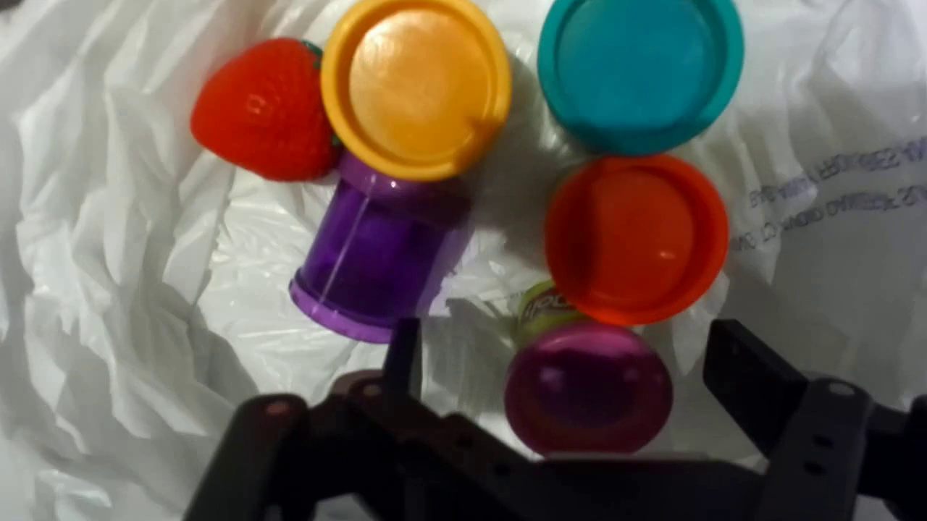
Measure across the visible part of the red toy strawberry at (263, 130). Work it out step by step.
Real span ≈ 4.0 cm
Endpoints: (247, 50), (273, 179)
Span in the image = √((273 - 247)² + (179 - 50)²) = 132 px
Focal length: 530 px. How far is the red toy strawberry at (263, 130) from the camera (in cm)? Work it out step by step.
Distance = focal length × real span / span in the image = 530 × 4.0 / 132 = 16.1 cm
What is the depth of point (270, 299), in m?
0.22
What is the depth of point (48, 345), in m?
0.18
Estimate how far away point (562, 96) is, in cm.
14.2
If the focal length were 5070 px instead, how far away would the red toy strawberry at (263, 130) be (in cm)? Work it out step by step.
Distance = focal length × real span / span in the image = 5070 × 4.0 / 132 = 153.6 cm
